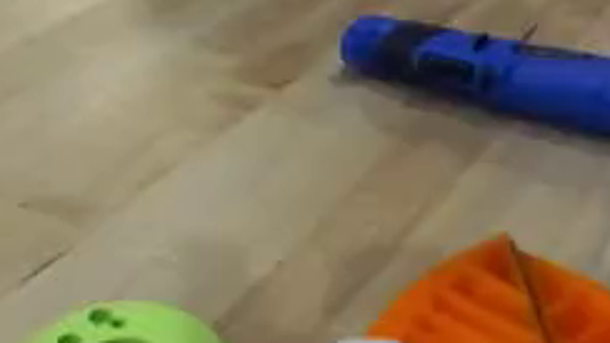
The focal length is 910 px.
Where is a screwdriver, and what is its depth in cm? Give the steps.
Pixel: (578, 91)
Endpoints: (515, 113), (531, 42)
Apparent size = sqrt((531 - 515)^2 + (113 - 42)^2) = 73 px
True size: about 4.5 cm
Distance = focal length * true size / apparent size = 910 * 4.5 / 73 = 56.1 cm
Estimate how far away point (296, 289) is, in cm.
44.2
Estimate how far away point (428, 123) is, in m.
0.576
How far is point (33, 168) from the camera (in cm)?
51.4
